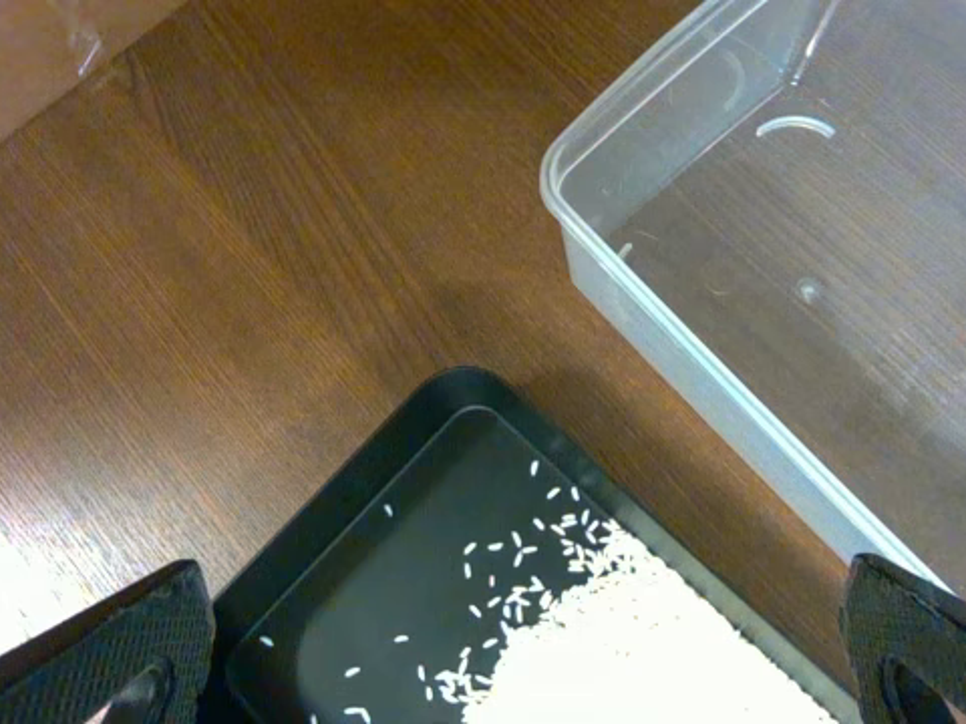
Relative to the gripper, how far over to the left or right is the shallow black tray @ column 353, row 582, in cm? Just the number. Positive means right. Answer: -7.9
Quick check: fingertips to the shallow black tray, along the approach axis, how far, in cm? Just the number. Answer: 14.5
